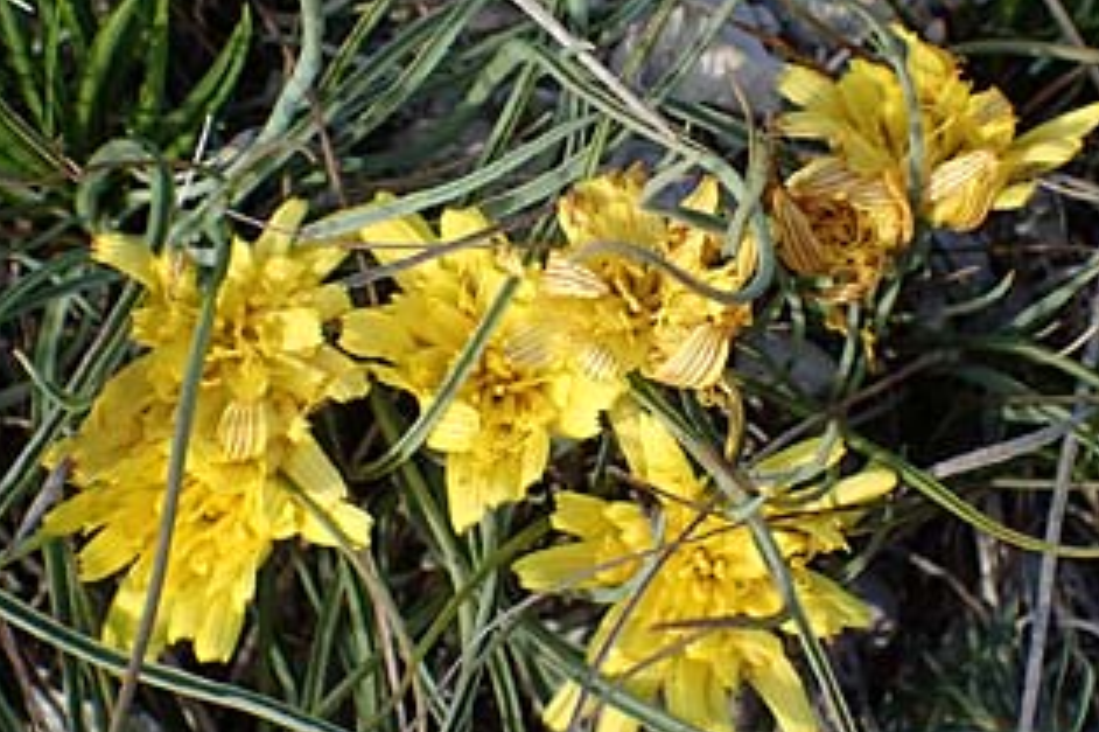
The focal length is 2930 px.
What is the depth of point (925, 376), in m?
0.35
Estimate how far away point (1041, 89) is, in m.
0.35
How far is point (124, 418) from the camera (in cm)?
29.9
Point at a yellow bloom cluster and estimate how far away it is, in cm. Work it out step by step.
Location: (488, 429)
Edges: (110, 380), (866, 506)
Span in pixels = √((866 − 110)² + (506 − 380)²) = 766 px
Actual span ≈ 8.0 cm
Distance from the camera = focal length × actual span ÷ span in pixels = 2930 × 8.0 ÷ 766 = 30.6 cm
